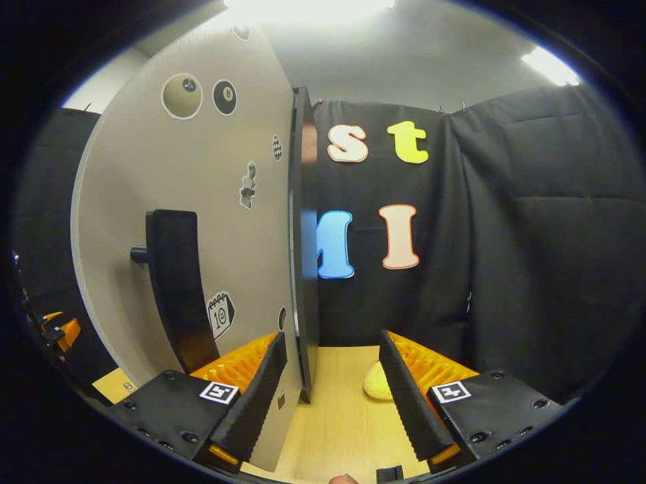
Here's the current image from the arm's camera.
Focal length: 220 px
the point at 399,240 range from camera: 904 millimetres
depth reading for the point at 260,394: 76 millimetres
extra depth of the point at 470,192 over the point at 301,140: 465 millimetres
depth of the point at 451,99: 922 millimetres
